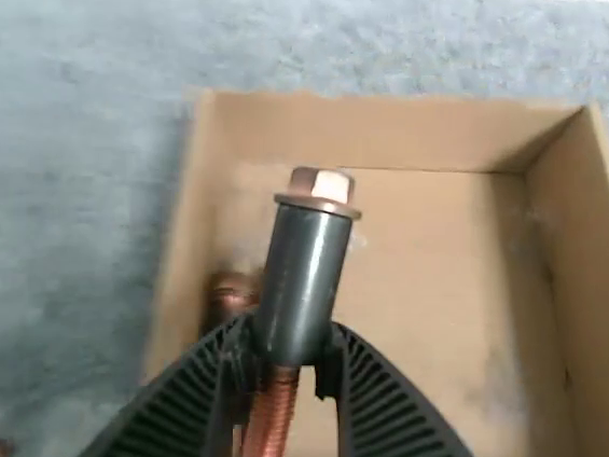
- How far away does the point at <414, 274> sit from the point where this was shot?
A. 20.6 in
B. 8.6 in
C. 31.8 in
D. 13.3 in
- B
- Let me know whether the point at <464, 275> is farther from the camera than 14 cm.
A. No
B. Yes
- B
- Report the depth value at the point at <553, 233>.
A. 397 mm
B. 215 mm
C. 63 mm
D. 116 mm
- B
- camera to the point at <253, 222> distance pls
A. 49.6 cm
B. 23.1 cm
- B
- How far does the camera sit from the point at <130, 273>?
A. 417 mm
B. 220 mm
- B
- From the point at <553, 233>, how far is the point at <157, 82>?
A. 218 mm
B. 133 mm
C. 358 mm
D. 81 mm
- A
